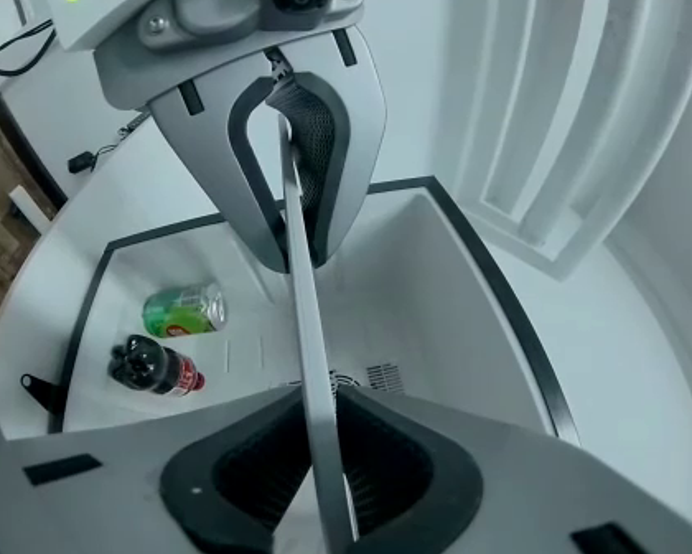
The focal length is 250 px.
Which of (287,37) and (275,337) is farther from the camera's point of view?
(275,337)

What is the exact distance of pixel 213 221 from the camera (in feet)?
0.883

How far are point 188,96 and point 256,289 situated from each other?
32.8cm

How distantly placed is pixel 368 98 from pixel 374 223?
218mm

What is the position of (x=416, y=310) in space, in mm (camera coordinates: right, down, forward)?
(102, 50, 358)

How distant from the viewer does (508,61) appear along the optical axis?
658 mm

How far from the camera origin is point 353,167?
10.8 centimetres

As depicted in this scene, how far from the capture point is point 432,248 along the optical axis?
282 millimetres

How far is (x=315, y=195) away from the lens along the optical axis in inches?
4.67

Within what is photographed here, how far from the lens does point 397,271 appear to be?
375 millimetres

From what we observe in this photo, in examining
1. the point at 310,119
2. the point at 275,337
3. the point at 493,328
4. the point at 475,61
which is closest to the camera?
the point at 310,119

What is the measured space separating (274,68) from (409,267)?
11.72 inches

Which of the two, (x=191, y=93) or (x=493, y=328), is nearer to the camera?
(x=191, y=93)

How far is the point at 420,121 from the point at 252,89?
0.954 m

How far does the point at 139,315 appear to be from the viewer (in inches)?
10.81

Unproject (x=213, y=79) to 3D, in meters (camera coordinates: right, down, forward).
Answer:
(-0.047, -0.071, 0.067)

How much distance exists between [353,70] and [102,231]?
0.405 m

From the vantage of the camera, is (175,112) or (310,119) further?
(310,119)

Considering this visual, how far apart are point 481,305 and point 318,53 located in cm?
22.2

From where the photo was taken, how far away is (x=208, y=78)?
66 millimetres

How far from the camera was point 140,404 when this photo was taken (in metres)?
0.235

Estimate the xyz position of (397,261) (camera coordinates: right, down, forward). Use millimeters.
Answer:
(76, -23, 361)

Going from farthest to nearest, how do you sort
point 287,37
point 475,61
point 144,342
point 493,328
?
point 475,61, point 144,342, point 493,328, point 287,37
